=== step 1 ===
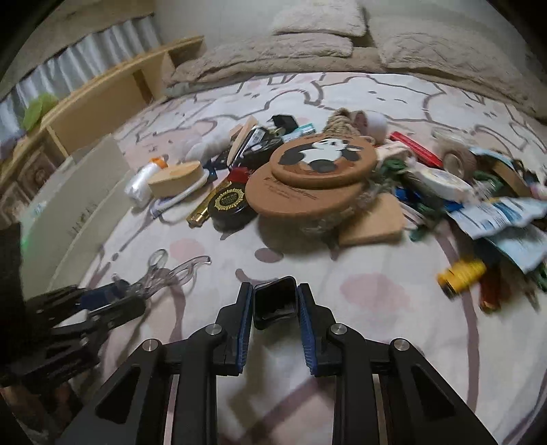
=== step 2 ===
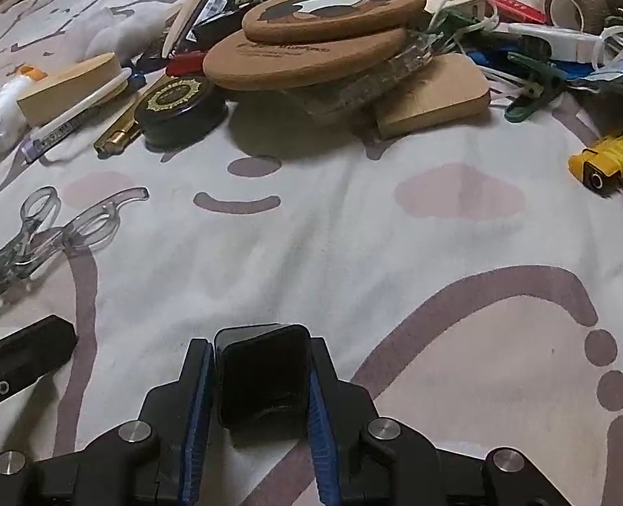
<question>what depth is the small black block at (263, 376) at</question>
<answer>Approx. 10.4 cm.</answer>
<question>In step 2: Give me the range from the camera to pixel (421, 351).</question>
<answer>Approx. 10.9 cm.</answer>
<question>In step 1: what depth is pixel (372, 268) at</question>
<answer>Approx. 13.6 cm.</answer>
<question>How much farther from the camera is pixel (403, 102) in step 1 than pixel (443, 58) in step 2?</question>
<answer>12.5 cm.</answer>
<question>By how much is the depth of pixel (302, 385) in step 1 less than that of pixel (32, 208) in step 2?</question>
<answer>9.1 cm.</answer>
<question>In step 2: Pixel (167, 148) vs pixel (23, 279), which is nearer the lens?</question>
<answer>Pixel (23, 279).</answer>
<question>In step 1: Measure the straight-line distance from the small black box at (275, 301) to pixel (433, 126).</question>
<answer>Approx. 35.7 cm.</answer>
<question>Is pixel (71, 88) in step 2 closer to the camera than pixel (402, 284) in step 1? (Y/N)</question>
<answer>N.</answer>
